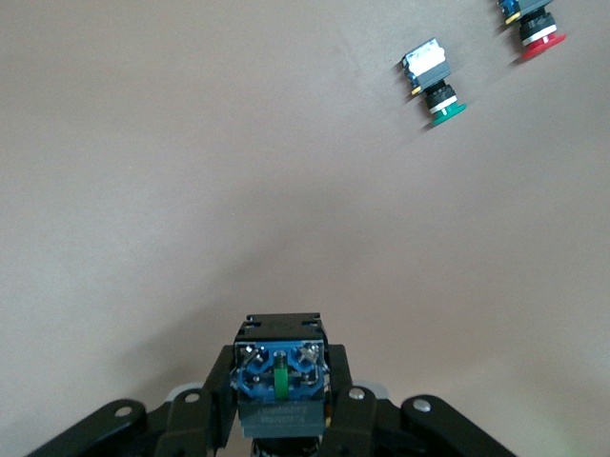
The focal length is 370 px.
Of the spot at pixel [596, 149] and the spot at pixel [170, 351], the one in front from the camera's view is the spot at pixel [596, 149].
From where the picture was taken, the spot at pixel [318, 216] is about 0.431 m away.
The direct distance between the spot at pixel [318, 216] and the spot at pixel [85, 288] works out to 0.311 m.
The camera's distance to the spot at pixel [85, 288] comes out to 0.464 m.
The camera's distance to the spot at pixel [309, 224] comes out to 0.434 m.
The spot at pixel [540, 286] is at a depth of 0.442 m.
The depth at the spot at pixel [251, 284] is 0.455 m.
